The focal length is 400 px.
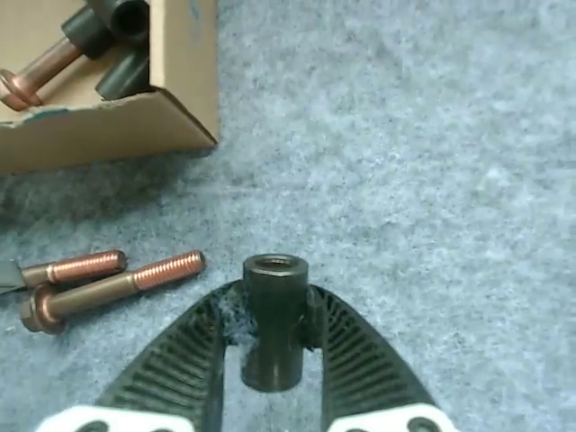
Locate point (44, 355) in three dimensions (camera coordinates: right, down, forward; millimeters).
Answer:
(-108, 59, 172)

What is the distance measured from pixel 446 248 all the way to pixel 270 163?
0.254 feet

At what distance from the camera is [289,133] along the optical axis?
17.1cm

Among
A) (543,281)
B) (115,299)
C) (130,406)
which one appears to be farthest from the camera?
(115,299)

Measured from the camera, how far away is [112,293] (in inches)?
6.45

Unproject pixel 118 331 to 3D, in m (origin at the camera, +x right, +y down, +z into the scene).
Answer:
(-0.074, 0.048, 0.168)

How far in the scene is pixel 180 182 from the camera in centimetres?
17.6

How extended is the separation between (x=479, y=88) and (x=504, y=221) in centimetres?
5.3

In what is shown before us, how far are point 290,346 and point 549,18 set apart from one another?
161 mm

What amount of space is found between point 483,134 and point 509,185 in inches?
0.87

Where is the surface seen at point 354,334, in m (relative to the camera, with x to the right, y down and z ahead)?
(0.014, 0.029, 0.101)

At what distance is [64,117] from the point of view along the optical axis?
136 millimetres

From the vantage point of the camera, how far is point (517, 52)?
0.16 metres

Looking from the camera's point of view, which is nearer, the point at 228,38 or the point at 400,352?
the point at 400,352

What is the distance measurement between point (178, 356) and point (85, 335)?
103mm

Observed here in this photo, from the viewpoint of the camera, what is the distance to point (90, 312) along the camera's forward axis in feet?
0.56

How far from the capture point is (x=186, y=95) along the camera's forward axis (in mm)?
144

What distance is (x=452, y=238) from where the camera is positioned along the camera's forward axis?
0.496ft

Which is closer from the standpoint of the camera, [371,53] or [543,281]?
[543,281]

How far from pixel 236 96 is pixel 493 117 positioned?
0.347 ft

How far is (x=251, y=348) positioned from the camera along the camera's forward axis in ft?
0.36

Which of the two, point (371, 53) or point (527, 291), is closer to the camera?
point (527, 291)

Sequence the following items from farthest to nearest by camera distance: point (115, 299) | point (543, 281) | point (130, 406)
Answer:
point (115, 299) → point (543, 281) → point (130, 406)
